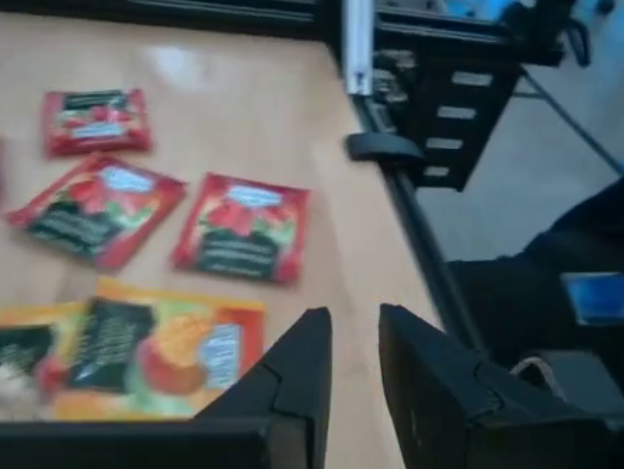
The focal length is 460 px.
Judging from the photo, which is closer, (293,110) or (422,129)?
(293,110)

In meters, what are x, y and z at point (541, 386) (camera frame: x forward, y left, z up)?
(0.155, -0.079, -0.052)

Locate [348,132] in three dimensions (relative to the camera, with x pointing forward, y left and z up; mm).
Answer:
(349, -28, 78)

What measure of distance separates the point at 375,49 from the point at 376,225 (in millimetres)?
281

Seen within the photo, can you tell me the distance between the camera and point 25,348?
183mm

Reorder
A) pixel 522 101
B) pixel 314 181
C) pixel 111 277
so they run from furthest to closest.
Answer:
pixel 522 101 → pixel 314 181 → pixel 111 277

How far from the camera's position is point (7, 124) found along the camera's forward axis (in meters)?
0.292

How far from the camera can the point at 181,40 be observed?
0.423 m

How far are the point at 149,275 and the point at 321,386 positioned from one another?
0.568ft

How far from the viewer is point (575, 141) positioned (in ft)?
7.152

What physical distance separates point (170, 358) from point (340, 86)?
29.7cm

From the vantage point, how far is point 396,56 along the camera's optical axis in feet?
1.631

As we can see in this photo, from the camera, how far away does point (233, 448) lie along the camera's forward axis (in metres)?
0.035

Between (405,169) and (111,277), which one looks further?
(405,169)

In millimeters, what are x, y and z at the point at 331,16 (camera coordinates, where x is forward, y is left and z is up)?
(452, -20, 217)

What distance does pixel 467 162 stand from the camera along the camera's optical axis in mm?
590

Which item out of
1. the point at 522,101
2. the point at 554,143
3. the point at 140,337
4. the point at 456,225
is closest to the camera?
the point at 140,337

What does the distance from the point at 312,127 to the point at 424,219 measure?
117 millimetres

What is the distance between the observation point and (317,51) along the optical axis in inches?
17.83

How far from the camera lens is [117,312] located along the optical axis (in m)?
0.192

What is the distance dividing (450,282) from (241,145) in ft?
0.545

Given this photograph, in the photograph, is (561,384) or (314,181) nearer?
(561,384)

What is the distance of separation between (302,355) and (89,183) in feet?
0.729
